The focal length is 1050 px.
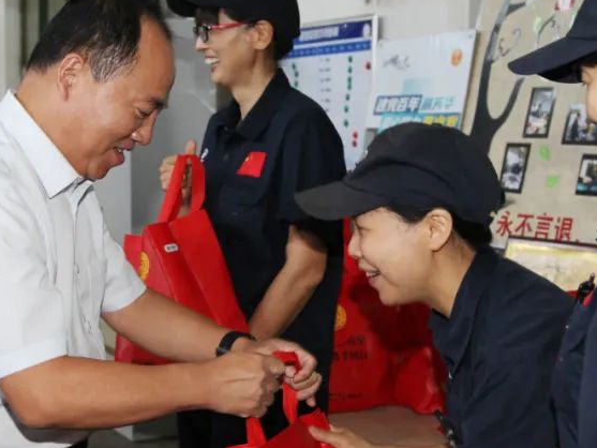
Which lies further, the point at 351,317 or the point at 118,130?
the point at 351,317

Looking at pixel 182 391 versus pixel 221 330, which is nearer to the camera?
pixel 182 391

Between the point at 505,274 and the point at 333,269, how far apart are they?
3.18ft

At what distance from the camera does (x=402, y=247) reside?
163 centimetres

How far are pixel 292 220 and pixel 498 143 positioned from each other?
0.94 metres

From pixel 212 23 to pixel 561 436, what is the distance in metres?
1.50

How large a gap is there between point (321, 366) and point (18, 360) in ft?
4.27

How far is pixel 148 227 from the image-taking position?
2429 mm

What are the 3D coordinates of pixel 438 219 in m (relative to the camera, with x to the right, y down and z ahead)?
(0.21, -0.01, 1.60)

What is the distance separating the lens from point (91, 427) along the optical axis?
143 cm

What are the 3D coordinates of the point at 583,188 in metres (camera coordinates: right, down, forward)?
(0.76, -0.10, 2.84)

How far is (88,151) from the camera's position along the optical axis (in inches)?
62.1

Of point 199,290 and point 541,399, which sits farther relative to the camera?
point 199,290

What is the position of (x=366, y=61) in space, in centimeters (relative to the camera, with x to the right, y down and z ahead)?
(24, -58, 376)

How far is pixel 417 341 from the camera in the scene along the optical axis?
9.84ft

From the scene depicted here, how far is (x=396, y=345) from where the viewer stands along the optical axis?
300cm

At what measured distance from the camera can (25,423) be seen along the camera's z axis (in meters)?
1.41

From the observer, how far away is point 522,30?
3062mm

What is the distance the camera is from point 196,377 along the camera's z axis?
59.4 inches

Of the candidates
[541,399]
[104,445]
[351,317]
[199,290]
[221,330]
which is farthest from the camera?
[104,445]

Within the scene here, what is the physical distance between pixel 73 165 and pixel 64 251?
0.43 ft

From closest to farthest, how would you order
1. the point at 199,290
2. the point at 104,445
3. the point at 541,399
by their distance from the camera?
the point at 541,399 → the point at 199,290 → the point at 104,445

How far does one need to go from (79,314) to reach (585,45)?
0.86 m
